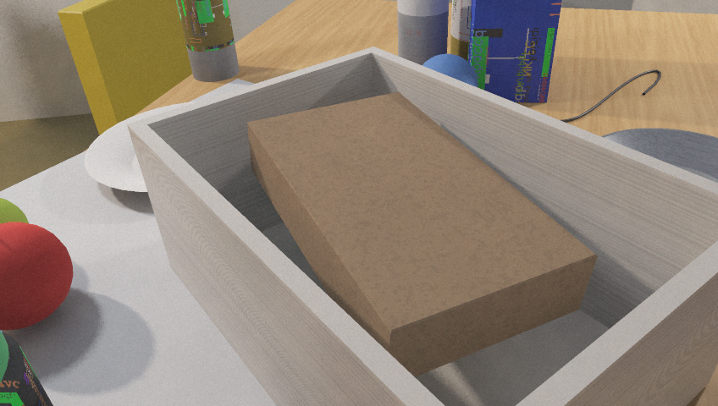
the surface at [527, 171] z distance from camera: 36.5 centimeters
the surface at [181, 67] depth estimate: 202.3 centimeters
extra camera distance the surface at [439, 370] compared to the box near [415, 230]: 5.2 centimeters
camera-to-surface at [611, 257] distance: 33.8 centimeters
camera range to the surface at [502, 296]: 25.8 centimeters
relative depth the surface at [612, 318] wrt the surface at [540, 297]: 8.1 centimeters
